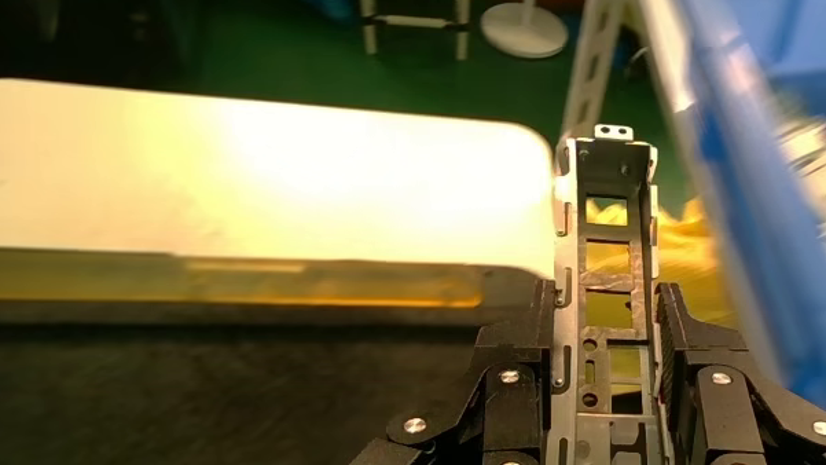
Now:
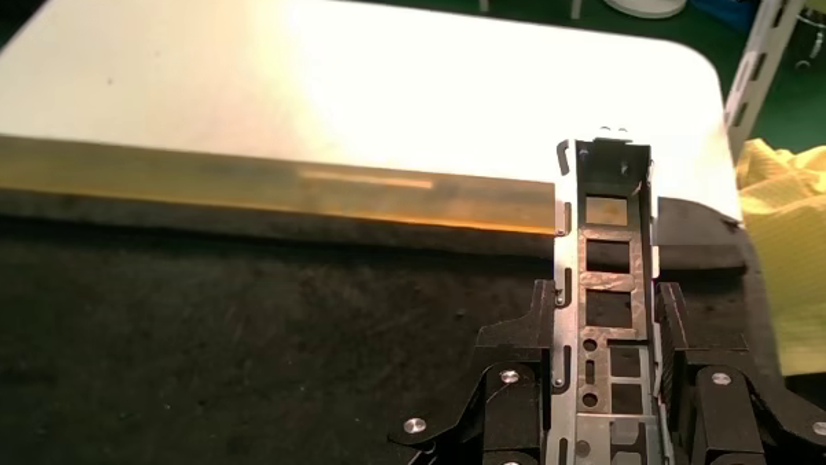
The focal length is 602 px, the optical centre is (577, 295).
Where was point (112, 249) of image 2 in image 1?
[19, 343]
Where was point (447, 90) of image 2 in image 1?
[316, 179]
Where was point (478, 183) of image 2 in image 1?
[341, 265]
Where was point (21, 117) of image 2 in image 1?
out of view
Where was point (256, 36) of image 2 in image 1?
[140, 136]
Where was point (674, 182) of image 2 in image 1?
[508, 249]
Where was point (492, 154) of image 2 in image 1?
[356, 235]
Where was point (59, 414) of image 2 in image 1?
out of view
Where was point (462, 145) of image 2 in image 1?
[329, 228]
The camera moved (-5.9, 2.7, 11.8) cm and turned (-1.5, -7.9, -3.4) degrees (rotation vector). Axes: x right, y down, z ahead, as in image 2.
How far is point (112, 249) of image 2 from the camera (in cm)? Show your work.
Same point in image 1: (19, 343)
Lens distortion: small
Corrected for the turn = (19, 343) rotated by (1.5, 7.9, 3.4) degrees = (156, 296)
Disparity in y = 296 - 249 = 47 px
Pixels from centre = 296 - 295 = 1 px
Depth = (focal length * move down - pixels from centre * move ahead) / disparity = (602 * 2.7 - 1 * 11.8) / 47 = (1625.4 - 11.8) / 47 = 1613.6 / 47 = 34.3 cm
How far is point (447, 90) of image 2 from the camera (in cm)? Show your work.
Same point in image 1: (316, 179)
Lens distortion: small
Corrected for the turn = (316, 179) rotated by (1.5, 7.9, 3.4) degrees = (416, 156)
Disparity in y = 156 - 90 = 66 px
Pixels from centre = 156 - 295 = -139 px
Depth = (focal length * move down - pixels from centre * move ahead) / disparity = (602 * 2.7 - (-139) * 11.8) / 66 = (1625.4 - (-1640.2)) / 66 = 3265.6 / 66 = 49.5 cm
